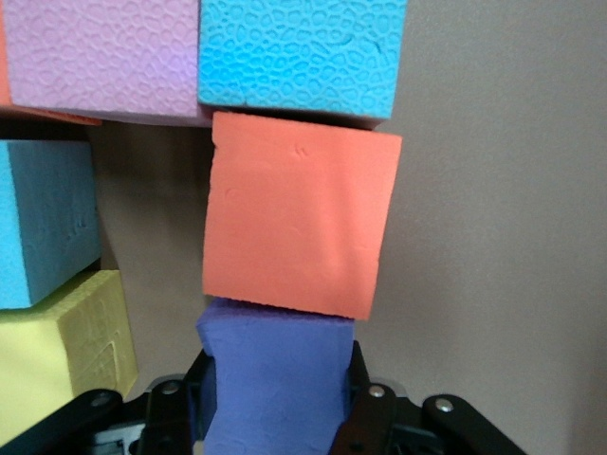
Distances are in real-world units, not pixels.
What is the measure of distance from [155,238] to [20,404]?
8.3 cm

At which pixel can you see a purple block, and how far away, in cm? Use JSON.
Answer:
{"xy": [275, 379], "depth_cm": 13.6}

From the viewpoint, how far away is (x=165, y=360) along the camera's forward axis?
19.9 cm

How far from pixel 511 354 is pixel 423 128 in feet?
0.400

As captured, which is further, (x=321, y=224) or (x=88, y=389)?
(x=88, y=389)

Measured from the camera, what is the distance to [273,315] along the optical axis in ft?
0.433

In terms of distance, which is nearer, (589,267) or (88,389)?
(88,389)

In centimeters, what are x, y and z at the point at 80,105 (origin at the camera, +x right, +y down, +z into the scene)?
(-6.9, -3.9, 11.2)

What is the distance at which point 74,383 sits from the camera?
0.141 m

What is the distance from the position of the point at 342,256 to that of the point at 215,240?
42 mm

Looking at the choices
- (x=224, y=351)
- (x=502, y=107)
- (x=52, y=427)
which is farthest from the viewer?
(x=502, y=107)

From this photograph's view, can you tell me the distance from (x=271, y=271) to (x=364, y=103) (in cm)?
6.0

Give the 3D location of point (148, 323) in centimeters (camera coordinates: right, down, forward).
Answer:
(-8.4, 4.9, 19.5)

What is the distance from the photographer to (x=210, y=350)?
13.5cm

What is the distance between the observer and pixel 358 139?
0.359 feet

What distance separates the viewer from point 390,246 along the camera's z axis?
0.176 meters

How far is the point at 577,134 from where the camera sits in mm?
158

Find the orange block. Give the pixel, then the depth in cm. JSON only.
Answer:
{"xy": [299, 223], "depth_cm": 11.7}

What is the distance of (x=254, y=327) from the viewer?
13.1 cm

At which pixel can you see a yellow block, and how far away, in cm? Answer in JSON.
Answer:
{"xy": [63, 355], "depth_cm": 13.6}
